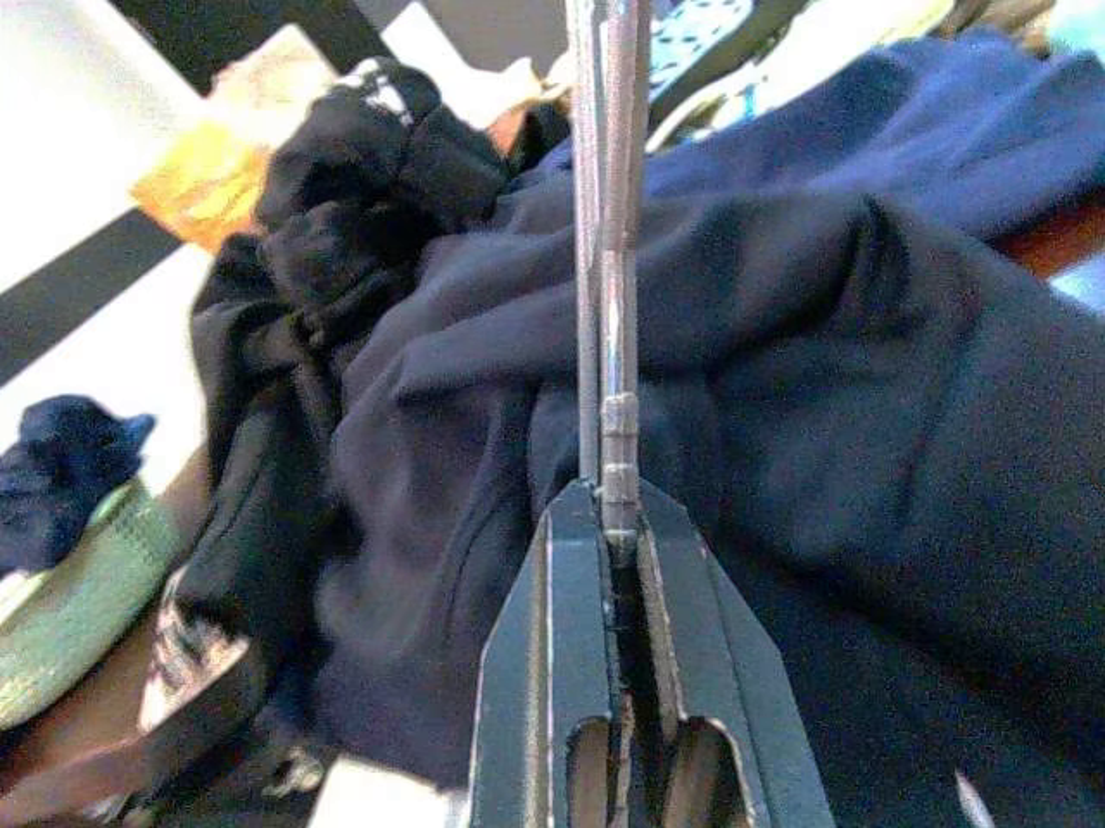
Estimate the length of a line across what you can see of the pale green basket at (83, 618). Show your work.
Real size ≈ 7.2 cm
Opposite edges: (40, 573), (110, 647)
Size in pixels = √((110 − 40)² + (647 − 573)²) = 102 px
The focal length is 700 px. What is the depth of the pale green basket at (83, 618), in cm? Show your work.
Distance = focal length × real size ÷ size in pixels = 700 × 7.2 ÷ 102 = 49.4 cm
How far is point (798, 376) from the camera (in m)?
0.169
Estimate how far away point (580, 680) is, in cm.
6.8
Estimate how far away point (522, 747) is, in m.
0.064
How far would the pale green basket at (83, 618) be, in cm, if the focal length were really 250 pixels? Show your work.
Distance = focal length × real size ÷ size in pixels = 250 × 7.2 ÷ 102 = 17.6 cm
